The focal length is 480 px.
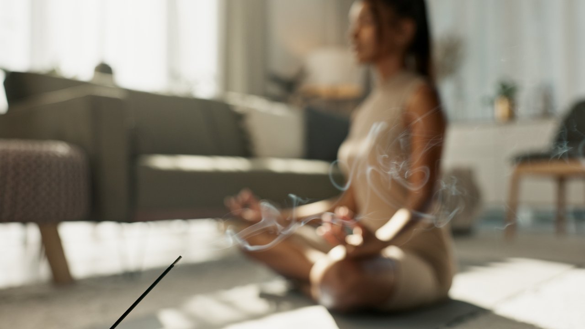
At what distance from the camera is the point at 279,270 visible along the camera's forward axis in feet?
3.62

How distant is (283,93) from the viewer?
4117 millimetres

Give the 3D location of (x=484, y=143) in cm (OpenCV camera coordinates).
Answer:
(138, -15, 344)

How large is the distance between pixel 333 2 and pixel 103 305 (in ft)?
14.1

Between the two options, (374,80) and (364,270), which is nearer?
(364,270)

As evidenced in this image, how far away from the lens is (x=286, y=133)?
2.36m

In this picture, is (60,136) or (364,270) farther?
(60,136)

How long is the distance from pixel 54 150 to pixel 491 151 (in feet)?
9.37

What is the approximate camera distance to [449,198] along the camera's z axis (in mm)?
790

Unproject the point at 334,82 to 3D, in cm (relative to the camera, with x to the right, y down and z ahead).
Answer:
(33, -65, 382)

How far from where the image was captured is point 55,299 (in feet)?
3.36

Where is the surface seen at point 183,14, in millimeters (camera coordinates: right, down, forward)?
(-769, -1059, 3369)

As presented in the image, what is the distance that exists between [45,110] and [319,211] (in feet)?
3.06

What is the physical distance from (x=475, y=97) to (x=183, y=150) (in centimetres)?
278

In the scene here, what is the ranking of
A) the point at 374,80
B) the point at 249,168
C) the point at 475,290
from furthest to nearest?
the point at 374,80 → the point at 249,168 → the point at 475,290

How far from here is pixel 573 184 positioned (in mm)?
3100

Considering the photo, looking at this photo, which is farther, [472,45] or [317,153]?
[472,45]

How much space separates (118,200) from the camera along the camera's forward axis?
4.27 feet

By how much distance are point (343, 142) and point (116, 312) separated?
1.85 m

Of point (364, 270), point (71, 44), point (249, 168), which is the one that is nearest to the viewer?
point (364, 270)

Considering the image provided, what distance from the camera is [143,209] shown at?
137cm

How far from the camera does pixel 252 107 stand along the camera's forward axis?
2340mm

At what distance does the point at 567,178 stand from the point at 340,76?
5.95 feet
